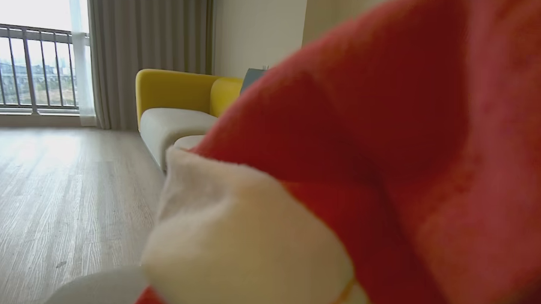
**Question:** How far off is pixel (74, 101) from whoever took this picture, in cm?
**Answer:** Around 337 centimetres.

**Question:** What distance is pixel (200, 95) from the camera at, in cm?
**Answer:** Around 285 centimetres.

**Question:** what depth is pixel (113, 0) at
(Unit: cm)
**Answer:** Around 322 centimetres.

**Question:** Measure pixel (49, 72) to pixel (200, 95), straight line. (Unit: cm)
**Answer:** Around 174 centimetres.

**Question:** Depth estimate for pixel (49, 72), please. (Unit: cm)
**Answer:** Around 320 centimetres.

**Question:** camera to pixel (61, 79) distance pls
(Unit: cm)
**Answer:** Around 327 centimetres.

**Question:** How far back from the lens is pixel (91, 30), in cm?
**Answer:** Around 316 centimetres.

**Question:** Quick one: depth of pixel (61, 83), in cm?
**Answer:** Around 328 centimetres.

